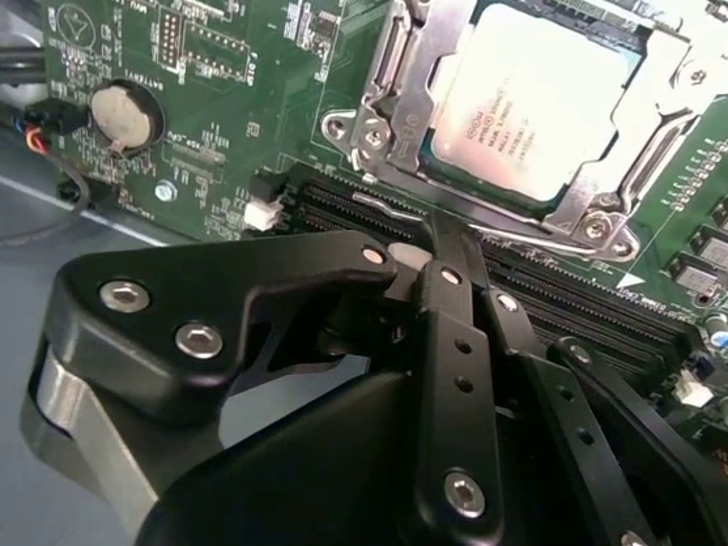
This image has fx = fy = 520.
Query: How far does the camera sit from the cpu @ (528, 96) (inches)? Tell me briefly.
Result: In this image, the depth of the cpu @ (528, 96) is roughly 5.2 inches.
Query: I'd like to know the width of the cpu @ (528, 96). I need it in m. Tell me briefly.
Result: Edge to edge, the cpu @ (528, 96) spans 0.045 meters.
